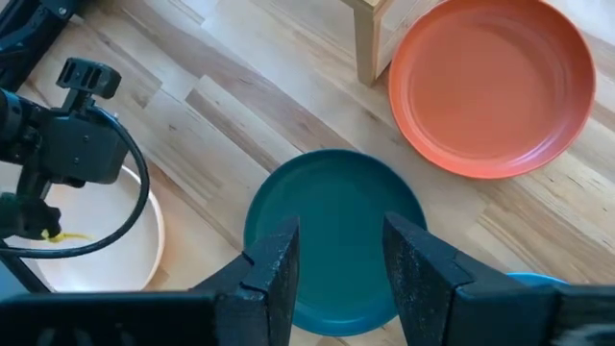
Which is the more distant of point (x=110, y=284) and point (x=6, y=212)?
Given point (x=110, y=284) and point (x=6, y=212), the farther one from the lens is point (x=110, y=284).
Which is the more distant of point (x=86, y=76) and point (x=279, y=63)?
Given point (x=86, y=76) and point (x=279, y=63), the farther one from the lens is point (x=279, y=63).
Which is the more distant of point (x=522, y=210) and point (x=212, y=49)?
Given point (x=522, y=210) and point (x=212, y=49), the farther one from the lens is point (x=212, y=49).
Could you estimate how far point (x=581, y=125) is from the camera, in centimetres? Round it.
In camera coordinates, point (x=581, y=125) has a depth of 30 cm.
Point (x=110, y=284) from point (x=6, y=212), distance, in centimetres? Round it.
Point (x=110, y=284) and point (x=6, y=212) are 17 cm apart.
